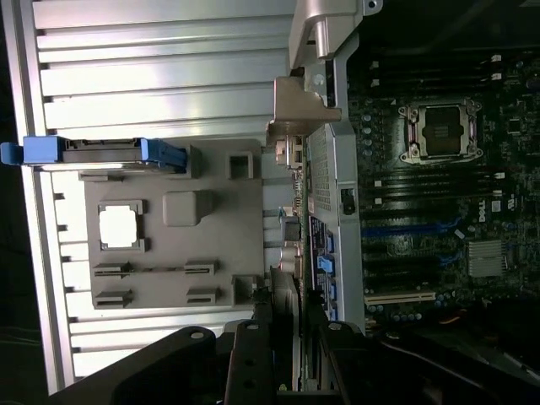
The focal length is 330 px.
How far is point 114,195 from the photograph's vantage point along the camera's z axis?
406 millimetres

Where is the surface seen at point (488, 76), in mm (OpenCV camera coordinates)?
(258, -153, 386)

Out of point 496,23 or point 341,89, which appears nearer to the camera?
point 341,89

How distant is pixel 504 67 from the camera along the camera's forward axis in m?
0.391

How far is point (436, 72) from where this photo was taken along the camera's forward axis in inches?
15.33

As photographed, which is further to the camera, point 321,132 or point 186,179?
point 186,179

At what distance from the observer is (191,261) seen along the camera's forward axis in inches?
16.30

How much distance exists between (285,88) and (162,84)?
328mm

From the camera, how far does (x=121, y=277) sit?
1.287 ft

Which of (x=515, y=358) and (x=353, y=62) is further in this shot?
(x=353, y=62)

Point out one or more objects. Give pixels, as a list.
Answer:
- gpu (288, 311)

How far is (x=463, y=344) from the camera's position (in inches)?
14.14

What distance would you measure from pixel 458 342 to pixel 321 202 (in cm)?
22.7

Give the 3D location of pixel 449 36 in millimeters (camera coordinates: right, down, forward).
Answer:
(191, -180, 348)

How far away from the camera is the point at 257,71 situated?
1.332 ft

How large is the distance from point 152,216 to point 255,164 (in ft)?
0.468

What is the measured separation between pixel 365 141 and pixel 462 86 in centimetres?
13.5

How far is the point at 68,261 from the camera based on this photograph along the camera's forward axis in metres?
0.419
